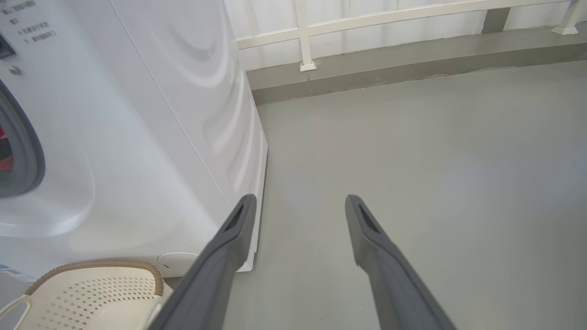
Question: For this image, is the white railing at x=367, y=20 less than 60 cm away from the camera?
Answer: No

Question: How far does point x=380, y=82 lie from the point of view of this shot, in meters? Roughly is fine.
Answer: 1.00 m

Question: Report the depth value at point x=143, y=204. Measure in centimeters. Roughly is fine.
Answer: 30 cm

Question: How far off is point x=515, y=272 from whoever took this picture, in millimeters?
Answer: 405 mm

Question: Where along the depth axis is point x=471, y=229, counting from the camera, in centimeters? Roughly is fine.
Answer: 48 cm

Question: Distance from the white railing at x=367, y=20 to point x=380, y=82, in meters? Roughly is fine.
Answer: 0.28 m

